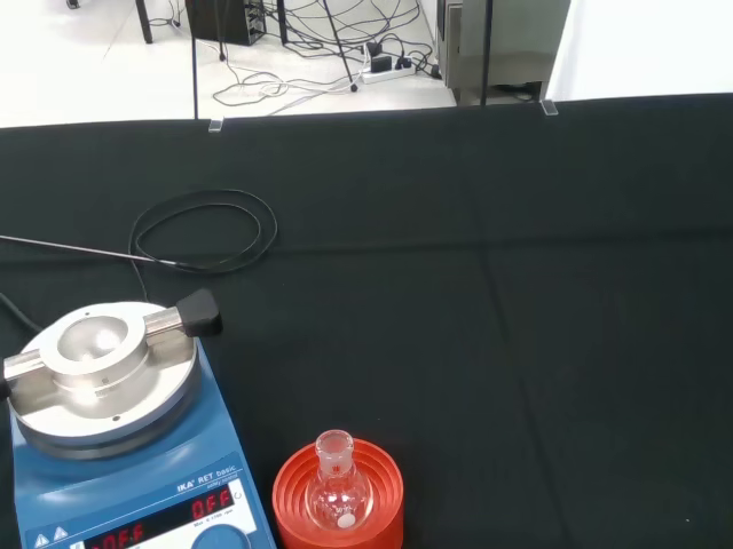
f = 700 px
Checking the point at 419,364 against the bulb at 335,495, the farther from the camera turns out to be the point at 419,364.
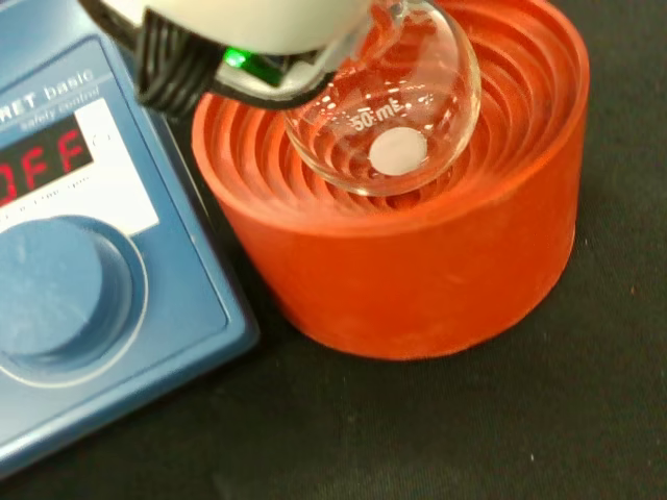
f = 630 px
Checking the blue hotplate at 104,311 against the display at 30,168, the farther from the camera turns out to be the display.
